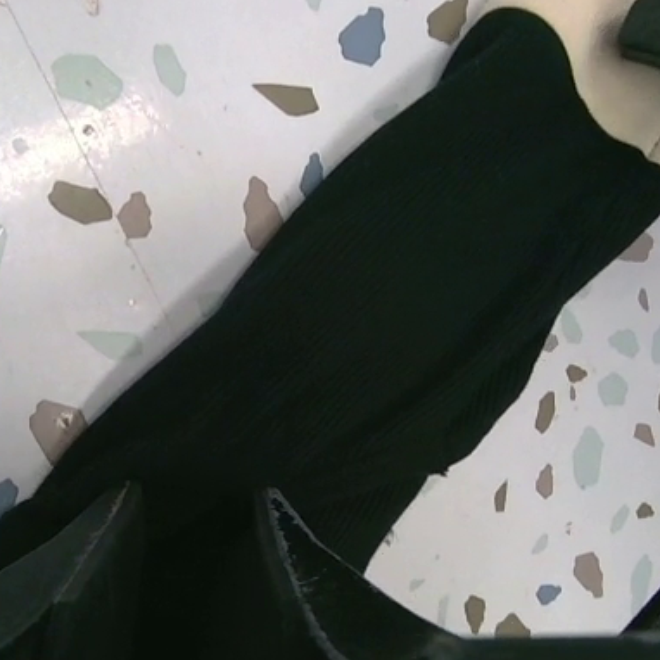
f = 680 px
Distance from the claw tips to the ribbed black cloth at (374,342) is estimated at 0.06 metres.
